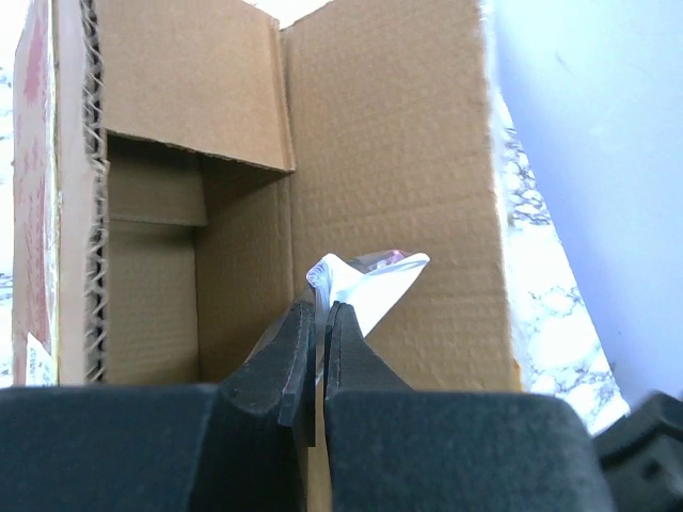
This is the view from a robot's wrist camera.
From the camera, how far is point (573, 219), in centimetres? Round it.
56
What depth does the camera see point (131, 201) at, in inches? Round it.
10
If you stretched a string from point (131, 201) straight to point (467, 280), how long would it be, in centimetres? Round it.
21
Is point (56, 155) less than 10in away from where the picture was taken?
Yes.
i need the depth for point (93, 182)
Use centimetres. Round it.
13
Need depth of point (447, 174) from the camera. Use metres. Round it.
0.19
